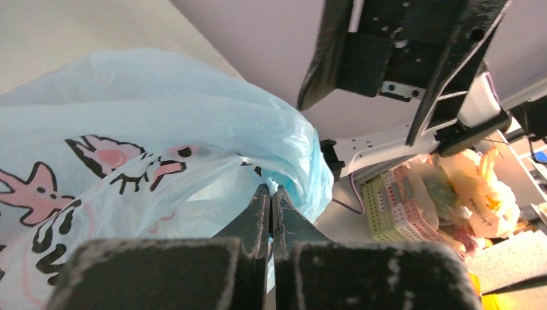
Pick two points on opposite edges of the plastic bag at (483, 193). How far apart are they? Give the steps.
Actual size ≈ 11.7 cm
Edges: (462, 202), (506, 185)
Size in the image = sqrt((506 - 462)^2 + (202 - 185)^2) = 47 px
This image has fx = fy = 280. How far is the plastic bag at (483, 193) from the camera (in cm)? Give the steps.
Distance from the camera = focal length * actual size / size in the image = 280 * 11.7 / 47 = 69.7 cm
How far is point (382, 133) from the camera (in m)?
0.534
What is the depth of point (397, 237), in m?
0.766
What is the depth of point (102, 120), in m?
0.175
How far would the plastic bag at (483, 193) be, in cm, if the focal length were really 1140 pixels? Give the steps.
Distance from the camera = focal length * actual size / size in the image = 1140 * 11.7 / 47 = 283.8 cm
